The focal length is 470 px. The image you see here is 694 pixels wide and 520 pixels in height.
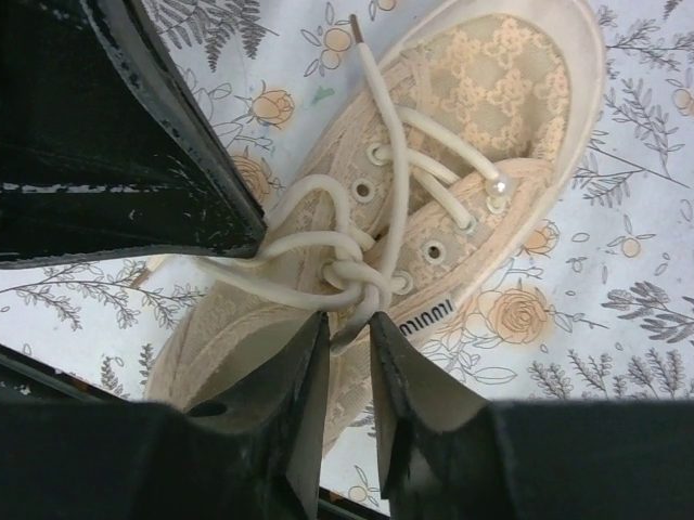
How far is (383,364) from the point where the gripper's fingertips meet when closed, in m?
0.04

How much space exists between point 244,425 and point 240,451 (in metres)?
0.02

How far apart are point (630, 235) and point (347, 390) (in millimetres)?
163

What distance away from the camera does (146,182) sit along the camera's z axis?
0.396 feet

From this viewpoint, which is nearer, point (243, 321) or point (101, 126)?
point (101, 126)

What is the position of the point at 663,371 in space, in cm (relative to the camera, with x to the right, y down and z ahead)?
(15.6, 5.5, 22.7)

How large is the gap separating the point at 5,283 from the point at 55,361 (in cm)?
4.3

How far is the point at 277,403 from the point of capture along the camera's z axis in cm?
7.8

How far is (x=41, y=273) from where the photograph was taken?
0.22 m

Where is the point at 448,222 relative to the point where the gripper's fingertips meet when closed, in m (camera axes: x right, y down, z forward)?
(0.036, -0.033, 0.020)

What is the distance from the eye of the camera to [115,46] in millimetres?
88

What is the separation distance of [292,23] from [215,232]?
0.430 ft

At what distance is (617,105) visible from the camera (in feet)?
0.74

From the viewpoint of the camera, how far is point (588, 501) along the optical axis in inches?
1.14

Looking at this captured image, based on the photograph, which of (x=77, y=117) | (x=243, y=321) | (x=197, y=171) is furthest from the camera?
(x=243, y=321)

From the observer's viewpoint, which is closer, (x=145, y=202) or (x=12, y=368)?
(x=145, y=202)

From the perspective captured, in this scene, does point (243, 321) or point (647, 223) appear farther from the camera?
point (647, 223)

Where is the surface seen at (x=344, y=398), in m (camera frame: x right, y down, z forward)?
(-0.001, 0.048, 0.164)

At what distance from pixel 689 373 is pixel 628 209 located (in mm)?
87

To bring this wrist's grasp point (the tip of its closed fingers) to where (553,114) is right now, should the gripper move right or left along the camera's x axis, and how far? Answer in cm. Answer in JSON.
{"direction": "right", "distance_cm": 7.7}

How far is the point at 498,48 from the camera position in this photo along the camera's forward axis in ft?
0.59

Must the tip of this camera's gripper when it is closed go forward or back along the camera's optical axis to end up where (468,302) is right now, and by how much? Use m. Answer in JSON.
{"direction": "forward", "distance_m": 0.075}

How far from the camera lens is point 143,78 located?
9.5 centimetres

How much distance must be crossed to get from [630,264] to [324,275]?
163 millimetres

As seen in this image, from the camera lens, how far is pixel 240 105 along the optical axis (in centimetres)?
22.1

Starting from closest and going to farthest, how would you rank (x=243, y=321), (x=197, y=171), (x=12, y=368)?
1. (x=197, y=171)
2. (x=243, y=321)
3. (x=12, y=368)

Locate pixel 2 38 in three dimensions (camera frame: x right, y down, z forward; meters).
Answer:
(-0.065, -0.042, 0.088)
